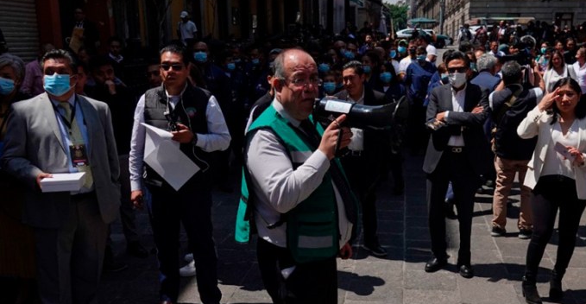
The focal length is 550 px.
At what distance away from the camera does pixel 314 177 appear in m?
2.19

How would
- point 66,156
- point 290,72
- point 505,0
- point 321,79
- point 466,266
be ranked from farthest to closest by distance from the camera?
1. point 505,0
2. point 321,79
3. point 466,266
4. point 66,156
5. point 290,72

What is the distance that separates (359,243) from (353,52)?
669cm

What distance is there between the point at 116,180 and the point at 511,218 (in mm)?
4222

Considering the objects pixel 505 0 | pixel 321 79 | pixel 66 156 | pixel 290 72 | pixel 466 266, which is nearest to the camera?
pixel 290 72

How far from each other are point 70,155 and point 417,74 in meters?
6.30

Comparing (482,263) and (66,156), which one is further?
(482,263)

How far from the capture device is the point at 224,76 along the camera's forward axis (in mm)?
6905

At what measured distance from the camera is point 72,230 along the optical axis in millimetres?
3482

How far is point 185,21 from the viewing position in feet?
43.5

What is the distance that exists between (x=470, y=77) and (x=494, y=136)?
2.45 feet

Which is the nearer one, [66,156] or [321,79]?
[66,156]

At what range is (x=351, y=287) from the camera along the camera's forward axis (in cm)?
433

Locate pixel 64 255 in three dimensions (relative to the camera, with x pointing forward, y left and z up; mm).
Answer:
(3477, 1390, -628)

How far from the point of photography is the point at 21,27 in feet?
32.0

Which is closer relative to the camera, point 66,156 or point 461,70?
point 66,156

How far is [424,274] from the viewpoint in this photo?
455 centimetres

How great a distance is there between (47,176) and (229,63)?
498 centimetres

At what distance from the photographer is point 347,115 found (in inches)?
89.8

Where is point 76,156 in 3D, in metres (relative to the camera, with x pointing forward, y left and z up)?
(3.45, 1.31, -0.03)

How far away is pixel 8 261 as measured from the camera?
3.72 m

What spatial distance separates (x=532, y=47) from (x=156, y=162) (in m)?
11.2

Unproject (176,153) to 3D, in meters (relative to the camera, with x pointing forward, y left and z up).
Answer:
(3.65, 0.75, -0.01)
